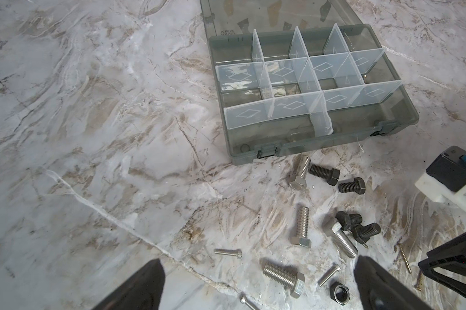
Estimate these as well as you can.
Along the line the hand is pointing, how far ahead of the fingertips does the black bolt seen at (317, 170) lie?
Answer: 19.5 centimetres.
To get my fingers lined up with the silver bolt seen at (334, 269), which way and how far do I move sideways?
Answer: 10.0 centimetres right.
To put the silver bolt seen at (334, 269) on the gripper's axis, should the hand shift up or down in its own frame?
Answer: Down.
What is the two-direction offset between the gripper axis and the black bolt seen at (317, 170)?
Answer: 8.8 centimetres right and 5.9 centimetres down.
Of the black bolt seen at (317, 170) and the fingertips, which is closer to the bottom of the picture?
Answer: The fingertips.
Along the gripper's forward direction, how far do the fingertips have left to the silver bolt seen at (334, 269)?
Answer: 10.9 centimetres.
